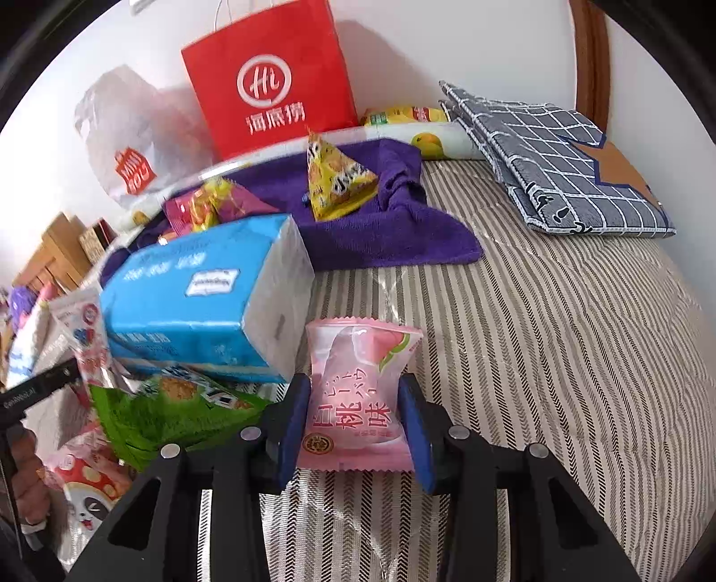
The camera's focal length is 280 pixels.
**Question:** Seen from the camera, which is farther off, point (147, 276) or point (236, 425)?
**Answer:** Farther: point (147, 276)

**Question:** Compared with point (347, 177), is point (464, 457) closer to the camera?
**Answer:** yes

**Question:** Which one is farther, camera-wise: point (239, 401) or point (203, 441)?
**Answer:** Point (239, 401) is further.

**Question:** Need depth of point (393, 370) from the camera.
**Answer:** About 4.6 inches.

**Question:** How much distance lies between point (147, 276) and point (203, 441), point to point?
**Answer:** 4.1 inches

